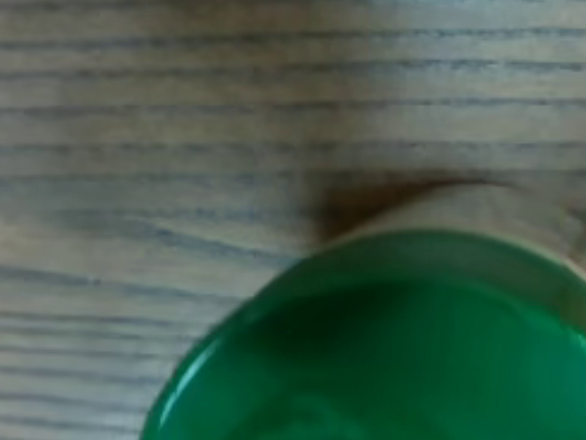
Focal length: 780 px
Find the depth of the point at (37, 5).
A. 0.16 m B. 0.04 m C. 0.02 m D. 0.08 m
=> A.
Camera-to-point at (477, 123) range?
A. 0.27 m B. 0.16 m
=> B.
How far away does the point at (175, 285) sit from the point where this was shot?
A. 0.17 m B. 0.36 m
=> A.
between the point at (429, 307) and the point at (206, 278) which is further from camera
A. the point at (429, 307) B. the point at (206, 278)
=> B.
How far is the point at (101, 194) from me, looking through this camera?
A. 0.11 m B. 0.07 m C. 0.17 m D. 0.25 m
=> C.
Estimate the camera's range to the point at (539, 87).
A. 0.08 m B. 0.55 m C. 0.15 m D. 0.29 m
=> C.
